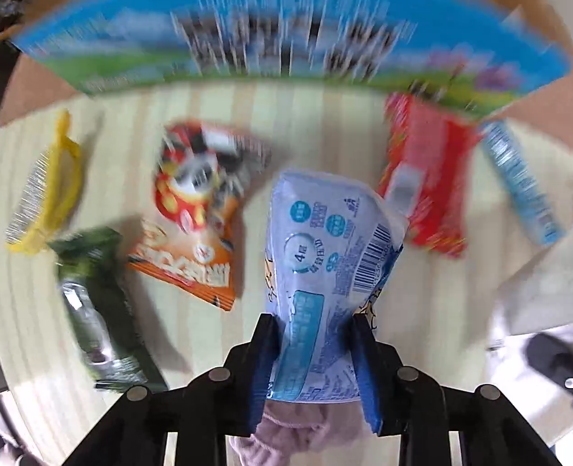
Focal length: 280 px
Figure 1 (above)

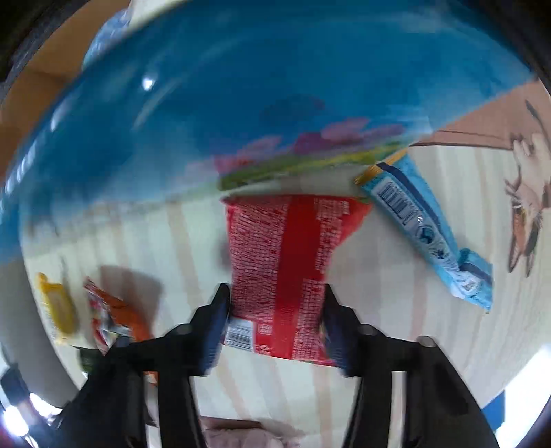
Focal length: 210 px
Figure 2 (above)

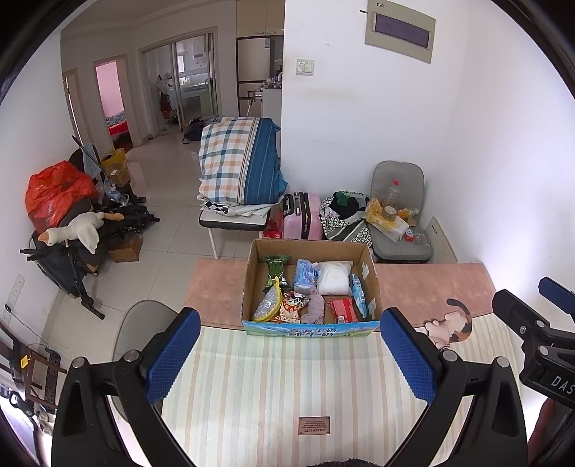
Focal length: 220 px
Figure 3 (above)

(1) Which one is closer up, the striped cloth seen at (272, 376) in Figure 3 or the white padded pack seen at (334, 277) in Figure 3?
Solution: Closer: the striped cloth
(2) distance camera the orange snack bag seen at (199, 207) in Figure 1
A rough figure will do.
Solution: Maybe 17 cm.
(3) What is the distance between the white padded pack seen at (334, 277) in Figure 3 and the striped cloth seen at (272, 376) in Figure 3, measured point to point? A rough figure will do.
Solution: The distance is about 31 cm.
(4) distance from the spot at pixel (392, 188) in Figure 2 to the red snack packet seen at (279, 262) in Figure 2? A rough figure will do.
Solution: The distance is about 8 cm.
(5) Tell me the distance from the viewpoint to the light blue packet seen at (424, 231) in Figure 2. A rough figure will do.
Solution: The depth is 10 cm.
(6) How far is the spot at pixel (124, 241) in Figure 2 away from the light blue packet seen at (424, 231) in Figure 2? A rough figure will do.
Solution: 21 cm or so.
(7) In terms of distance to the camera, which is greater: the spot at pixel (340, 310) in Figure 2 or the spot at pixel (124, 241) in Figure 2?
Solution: That's the spot at pixel (124, 241) in Figure 2.
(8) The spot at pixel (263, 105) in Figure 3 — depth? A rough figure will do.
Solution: It's 207 cm away.
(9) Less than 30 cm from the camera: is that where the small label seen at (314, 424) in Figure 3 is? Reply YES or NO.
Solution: NO.
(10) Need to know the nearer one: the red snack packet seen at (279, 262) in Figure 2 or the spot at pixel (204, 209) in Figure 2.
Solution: The nearer one is the red snack packet seen at (279, 262) in Figure 2.
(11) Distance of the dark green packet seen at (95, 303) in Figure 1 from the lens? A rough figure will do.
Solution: 14 cm.
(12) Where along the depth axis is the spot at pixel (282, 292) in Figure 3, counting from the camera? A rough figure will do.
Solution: Depth: 60 cm.
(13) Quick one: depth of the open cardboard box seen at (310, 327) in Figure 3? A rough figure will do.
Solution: Approximately 46 cm.
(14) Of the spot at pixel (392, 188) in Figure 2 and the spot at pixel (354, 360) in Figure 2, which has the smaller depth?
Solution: The spot at pixel (354, 360) in Figure 2 is the nearer one.
